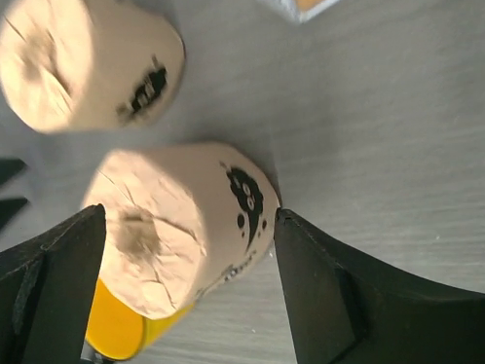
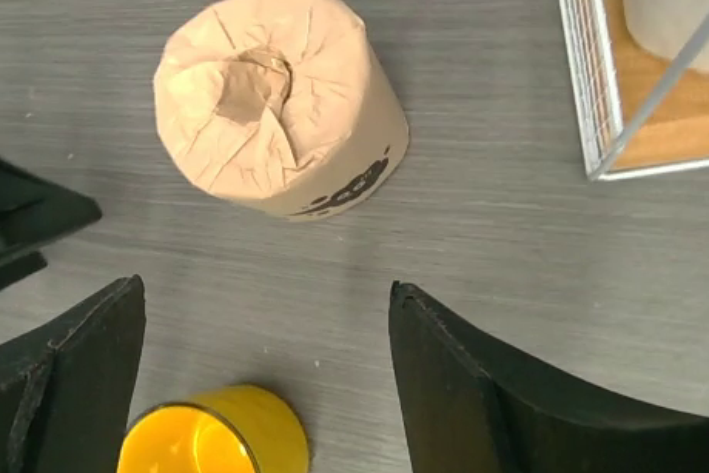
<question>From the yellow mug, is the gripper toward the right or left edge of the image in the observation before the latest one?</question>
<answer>right</answer>
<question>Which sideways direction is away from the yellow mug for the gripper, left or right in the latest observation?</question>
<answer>right</answer>
